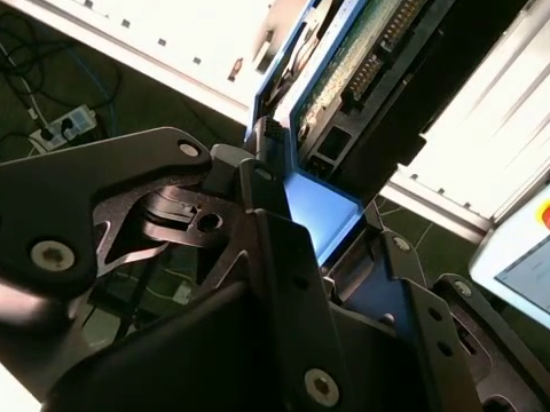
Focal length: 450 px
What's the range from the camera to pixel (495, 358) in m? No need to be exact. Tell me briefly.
Along the camera's viewing axis, pixel (495, 358) is 0.11 meters out.

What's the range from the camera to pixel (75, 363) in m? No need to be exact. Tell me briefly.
Along the camera's viewing axis, pixel (75, 363) is 0.07 meters out.

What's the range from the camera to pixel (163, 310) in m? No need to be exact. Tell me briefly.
Along the camera's viewing axis, pixel (163, 310) is 1.83 meters out.

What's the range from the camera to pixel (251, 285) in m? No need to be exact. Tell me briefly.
Along the camera's viewing axis, pixel (251, 285) is 0.09 meters out.

